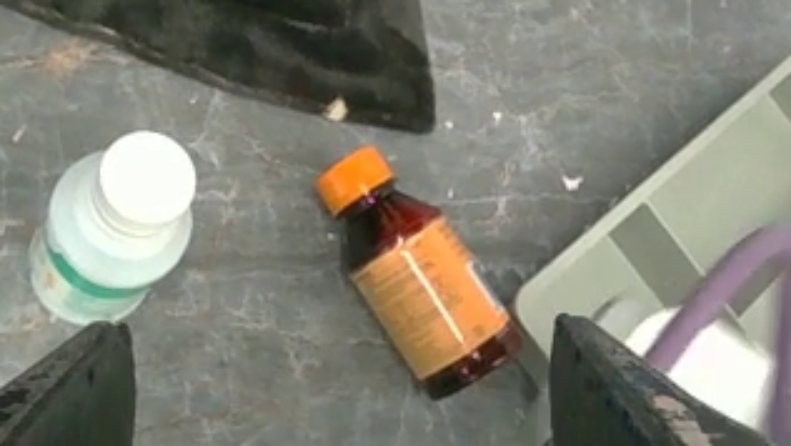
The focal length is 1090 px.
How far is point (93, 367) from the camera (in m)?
0.124
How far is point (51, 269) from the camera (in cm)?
35.8
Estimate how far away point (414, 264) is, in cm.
40.8
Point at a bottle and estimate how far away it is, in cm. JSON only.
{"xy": [434, 306], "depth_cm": 40.7}
